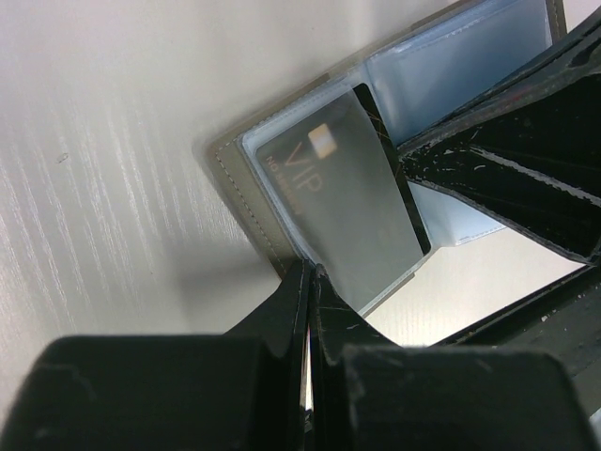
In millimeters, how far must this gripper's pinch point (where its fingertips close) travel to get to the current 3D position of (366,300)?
33

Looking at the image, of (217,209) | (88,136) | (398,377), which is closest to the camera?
(398,377)

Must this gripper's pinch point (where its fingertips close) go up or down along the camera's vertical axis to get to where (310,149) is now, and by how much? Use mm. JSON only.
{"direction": "up", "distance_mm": 48}

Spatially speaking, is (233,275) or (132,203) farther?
(233,275)

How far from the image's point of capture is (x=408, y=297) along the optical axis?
0.188 m

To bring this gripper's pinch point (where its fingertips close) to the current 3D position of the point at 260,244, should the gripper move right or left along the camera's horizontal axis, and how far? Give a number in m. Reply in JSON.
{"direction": "left", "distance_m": 0.018}

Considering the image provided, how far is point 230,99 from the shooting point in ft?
0.419

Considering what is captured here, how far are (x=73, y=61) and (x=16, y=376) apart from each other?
0.316 ft

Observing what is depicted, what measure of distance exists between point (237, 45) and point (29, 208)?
0.083 meters

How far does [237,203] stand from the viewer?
0.445 feet

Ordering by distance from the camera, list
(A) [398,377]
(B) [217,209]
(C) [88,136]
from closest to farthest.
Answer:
(A) [398,377] < (C) [88,136] < (B) [217,209]

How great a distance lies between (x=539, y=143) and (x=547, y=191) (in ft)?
0.057

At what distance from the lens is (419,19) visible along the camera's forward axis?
160 mm

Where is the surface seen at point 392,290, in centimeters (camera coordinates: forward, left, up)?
(17.5, -4.1, -3.1)

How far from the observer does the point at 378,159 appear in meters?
0.153

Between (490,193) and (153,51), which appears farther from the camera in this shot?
(490,193)

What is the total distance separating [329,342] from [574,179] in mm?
97

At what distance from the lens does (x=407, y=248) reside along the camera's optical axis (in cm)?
16.9

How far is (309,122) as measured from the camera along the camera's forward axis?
0.450ft

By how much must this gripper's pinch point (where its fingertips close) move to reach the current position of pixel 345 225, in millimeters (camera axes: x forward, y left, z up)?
(2, -15, 19)

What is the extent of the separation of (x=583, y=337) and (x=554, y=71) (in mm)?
266

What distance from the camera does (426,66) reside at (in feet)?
0.514

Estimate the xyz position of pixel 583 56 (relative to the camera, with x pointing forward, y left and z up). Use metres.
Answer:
(0.097, -0.074, 0.045)

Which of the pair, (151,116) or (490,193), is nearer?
(151,116)

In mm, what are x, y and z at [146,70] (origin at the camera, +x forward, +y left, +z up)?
(114, 50, 49)

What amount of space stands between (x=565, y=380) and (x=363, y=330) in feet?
0.174

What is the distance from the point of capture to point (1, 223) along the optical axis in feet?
0.339
